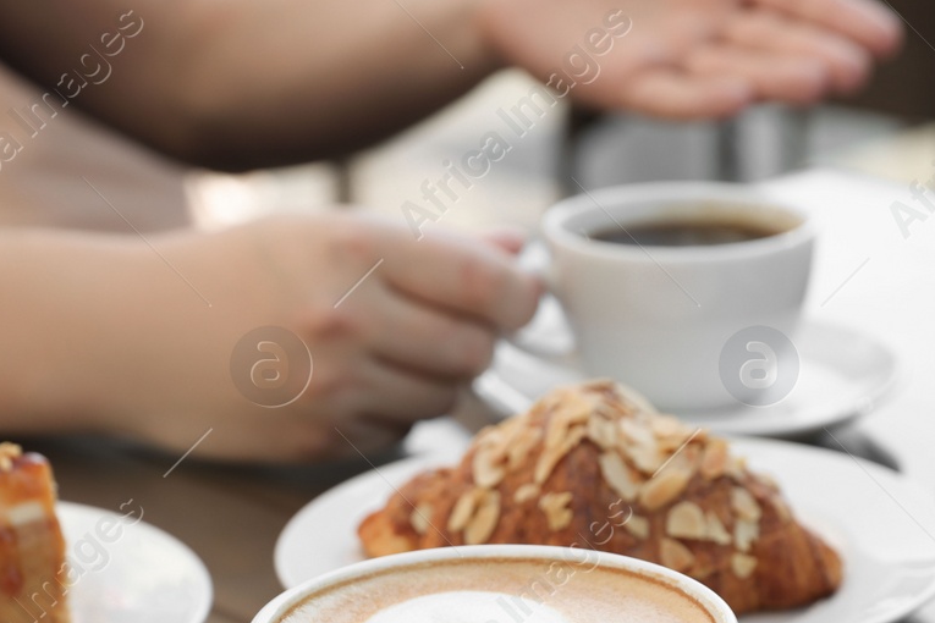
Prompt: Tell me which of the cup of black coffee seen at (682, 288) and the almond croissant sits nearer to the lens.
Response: the almond croissant

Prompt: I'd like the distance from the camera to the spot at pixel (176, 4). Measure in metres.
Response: approximately 1.037 m

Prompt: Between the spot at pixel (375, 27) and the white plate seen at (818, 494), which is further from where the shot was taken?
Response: the spot at pixel (375, 27)

